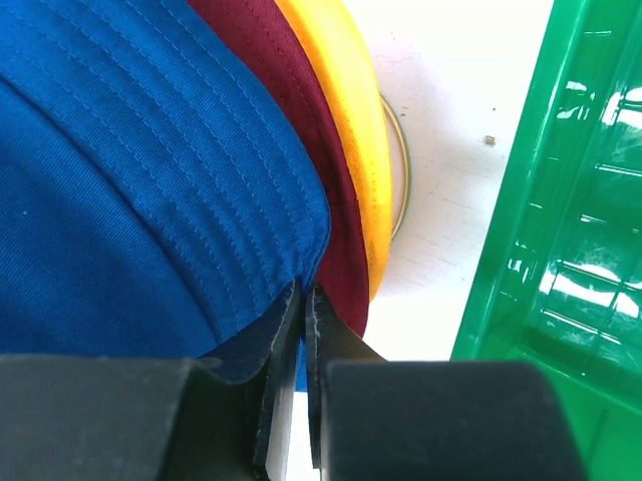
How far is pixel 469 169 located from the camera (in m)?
0.219

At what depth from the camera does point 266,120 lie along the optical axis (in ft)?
0.468

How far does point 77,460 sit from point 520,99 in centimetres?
22.0

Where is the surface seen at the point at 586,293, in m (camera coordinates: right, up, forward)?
(0.130, -0.023, 0.191)

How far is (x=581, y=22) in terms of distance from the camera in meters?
0.122

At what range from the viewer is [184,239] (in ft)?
0.429

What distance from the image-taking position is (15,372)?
34 millimetres

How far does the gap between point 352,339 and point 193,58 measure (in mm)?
111

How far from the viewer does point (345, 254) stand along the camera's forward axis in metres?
0.155

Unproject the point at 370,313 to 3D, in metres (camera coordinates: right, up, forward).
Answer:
(0.037, -0.050, 0.297)

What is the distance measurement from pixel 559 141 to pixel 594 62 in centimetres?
3.6

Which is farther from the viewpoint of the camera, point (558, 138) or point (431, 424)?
point (558, 138)

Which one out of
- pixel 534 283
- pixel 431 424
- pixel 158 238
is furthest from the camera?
pixel 534 283

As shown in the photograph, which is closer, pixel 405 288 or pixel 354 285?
pixel 354 285

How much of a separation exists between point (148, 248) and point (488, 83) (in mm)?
182

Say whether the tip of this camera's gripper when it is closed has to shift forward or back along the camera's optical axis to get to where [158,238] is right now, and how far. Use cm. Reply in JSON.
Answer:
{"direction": "back", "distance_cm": 2.2}

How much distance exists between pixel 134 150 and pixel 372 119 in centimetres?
8.2

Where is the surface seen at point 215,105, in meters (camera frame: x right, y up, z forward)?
(-0.037, 0.050, 0.138)

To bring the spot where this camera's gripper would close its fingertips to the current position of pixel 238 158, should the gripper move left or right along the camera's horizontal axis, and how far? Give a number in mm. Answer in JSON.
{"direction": "left", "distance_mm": 23}

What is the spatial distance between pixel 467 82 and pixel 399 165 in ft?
0.202

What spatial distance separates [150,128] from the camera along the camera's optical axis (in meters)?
0.129

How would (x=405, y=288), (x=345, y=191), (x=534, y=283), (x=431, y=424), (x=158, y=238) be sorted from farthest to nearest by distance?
(x=405, y=288), (x=534, y=283), (x=345, y=191), (x=158, y=238), (x=431, y=424)

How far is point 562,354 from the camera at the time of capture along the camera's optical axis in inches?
8.07

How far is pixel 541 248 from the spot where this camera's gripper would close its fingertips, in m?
0.120

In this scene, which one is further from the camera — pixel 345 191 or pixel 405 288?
pixel 405 288

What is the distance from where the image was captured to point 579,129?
16.5 cm

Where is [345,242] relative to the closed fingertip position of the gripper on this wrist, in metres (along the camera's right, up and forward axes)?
(0.016, 0.018, 0.004)
